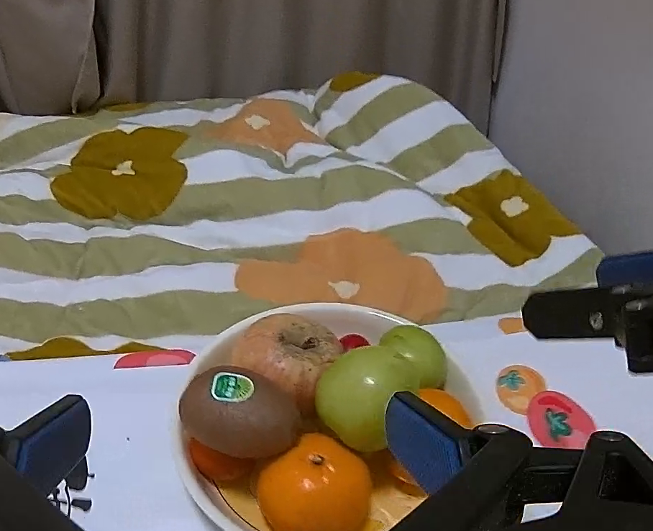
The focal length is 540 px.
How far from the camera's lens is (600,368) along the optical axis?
412 millimetres

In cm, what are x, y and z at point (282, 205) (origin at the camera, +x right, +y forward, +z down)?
(-6.9, 84.5, -9.5)

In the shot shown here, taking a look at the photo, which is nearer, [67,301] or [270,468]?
[270,468]

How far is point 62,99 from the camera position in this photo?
1087 millimetres

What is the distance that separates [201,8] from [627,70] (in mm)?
968

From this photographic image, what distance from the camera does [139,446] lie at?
0.321m

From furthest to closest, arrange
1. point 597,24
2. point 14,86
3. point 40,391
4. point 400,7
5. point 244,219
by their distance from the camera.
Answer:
point 400,7
point 14,86
point 597,24
point 244,219
point 40,391

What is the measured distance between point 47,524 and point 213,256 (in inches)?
28.44

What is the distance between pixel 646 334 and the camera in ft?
0.438

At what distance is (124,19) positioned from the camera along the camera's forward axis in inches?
42.22

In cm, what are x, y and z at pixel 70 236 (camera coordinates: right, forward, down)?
(-40.8, 79.2, -4.9)

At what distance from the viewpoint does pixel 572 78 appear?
3.570ft

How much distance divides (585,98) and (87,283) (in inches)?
42.18

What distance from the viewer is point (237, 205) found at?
2.745 ft

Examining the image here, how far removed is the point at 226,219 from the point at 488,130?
959 mm

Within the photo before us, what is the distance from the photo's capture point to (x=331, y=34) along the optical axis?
1291mm

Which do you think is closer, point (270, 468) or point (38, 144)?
point (270, 468)
